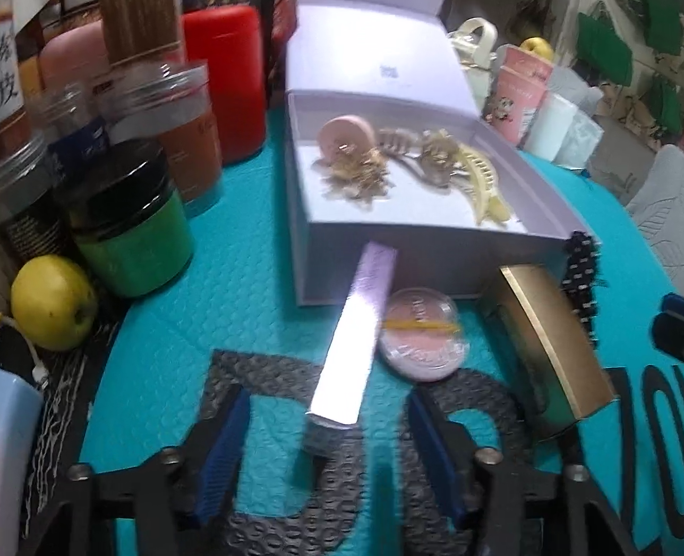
Does point column 455, row 427 fall at a range of less than 20 cm from the camera?
[A] Yes
[B] No

A

Does point column 340, row 42 fall at a range of less than 60 cm from the camera?
[A] Yes
[B] No

A

Does point column 158, row 383 fall at a range of less than 20 cm from the camera?
[A] No
[B] Yes

B

